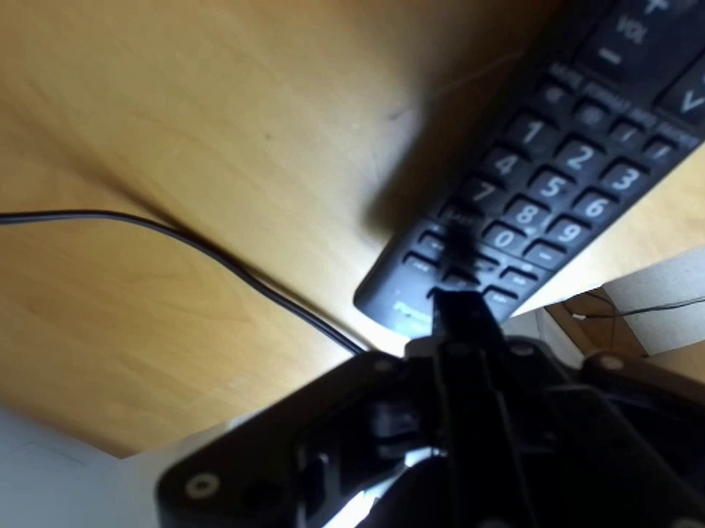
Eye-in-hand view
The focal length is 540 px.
the remote at pixel (546,172) vs point (648,34) nearer = point (648,34)
measured depth of point (53,137) (inches) = 6.9
depth to point (305,72) (inches) = 5.9
foreground pick, point (361,299) vs point (298,97) = point (298,97)
point (324,331) observed depth (inches) = 8.9
point (702,213) depth value (inches) = 6.9
